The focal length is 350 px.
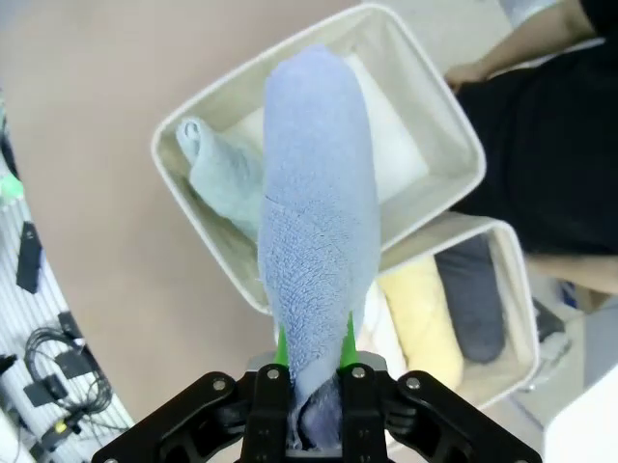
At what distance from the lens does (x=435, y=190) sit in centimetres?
38.8

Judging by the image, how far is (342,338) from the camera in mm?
126

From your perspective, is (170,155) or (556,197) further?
(556,197)

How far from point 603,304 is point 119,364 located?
193.4cm

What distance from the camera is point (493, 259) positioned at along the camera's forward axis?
1.306 ft

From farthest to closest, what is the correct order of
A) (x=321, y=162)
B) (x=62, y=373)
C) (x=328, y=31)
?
(x=62, y=373) → (x=328, y=31) → (x=321, y=162)

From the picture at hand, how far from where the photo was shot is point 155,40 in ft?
1.34

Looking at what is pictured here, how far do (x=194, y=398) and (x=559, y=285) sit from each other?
1921 mm

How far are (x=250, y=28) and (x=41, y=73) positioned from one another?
355 mm

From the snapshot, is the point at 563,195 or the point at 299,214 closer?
the point at 299,214

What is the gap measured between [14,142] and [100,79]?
0.20 metres

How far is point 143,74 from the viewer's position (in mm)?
417

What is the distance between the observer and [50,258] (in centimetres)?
44.8

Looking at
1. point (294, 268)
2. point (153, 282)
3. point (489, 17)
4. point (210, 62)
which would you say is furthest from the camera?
point (489, 17)

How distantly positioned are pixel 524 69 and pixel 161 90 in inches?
21.80

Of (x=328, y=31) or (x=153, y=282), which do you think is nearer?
(x=328, y=31)

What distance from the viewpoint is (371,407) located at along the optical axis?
3.49 inches

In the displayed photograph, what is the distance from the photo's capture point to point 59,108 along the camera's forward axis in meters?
0.41

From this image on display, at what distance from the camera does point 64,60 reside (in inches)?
15.76

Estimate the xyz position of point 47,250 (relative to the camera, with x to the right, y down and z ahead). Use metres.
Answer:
(-0.414, 0.016, 0.446)

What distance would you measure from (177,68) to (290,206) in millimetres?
390

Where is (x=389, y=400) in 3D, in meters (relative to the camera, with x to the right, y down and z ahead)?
(0.025, 0.050, 0.099)

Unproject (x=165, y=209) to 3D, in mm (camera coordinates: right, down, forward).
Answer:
(-196, -41, 449)
